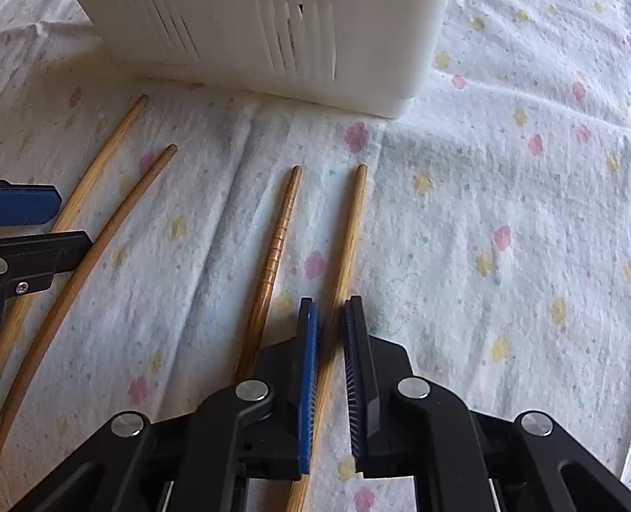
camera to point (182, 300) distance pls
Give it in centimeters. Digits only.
13.8
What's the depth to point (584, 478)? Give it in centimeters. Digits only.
5.5
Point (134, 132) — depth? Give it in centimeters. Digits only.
15.7
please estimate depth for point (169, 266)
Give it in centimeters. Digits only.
14.1
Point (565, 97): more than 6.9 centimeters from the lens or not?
Yes
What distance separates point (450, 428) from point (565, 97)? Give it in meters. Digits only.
0.156
